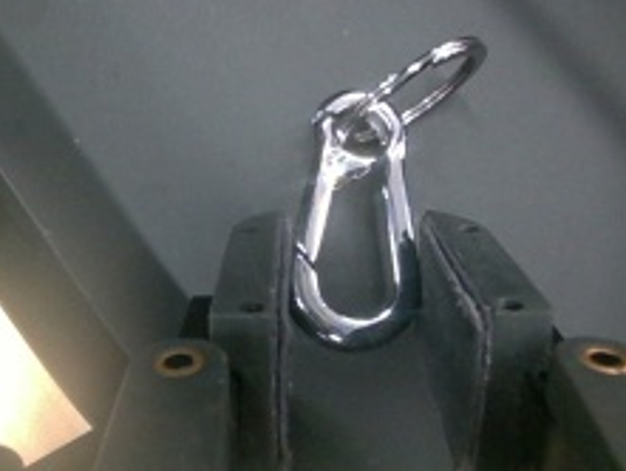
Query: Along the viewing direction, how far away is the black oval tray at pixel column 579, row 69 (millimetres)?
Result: Its depth is about 127 millimetres.
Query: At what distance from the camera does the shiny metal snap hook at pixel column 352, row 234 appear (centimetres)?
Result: Roughly 10.9 centimetres from the viewpoint.
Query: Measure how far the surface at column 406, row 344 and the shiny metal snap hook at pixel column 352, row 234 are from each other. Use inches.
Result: My estimate is 0.9 inches.
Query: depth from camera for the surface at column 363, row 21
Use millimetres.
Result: About 128 millimetres from the camera.
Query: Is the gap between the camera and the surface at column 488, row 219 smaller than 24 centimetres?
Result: Yes.
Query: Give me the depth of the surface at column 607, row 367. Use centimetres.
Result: 7.0 centimetres.
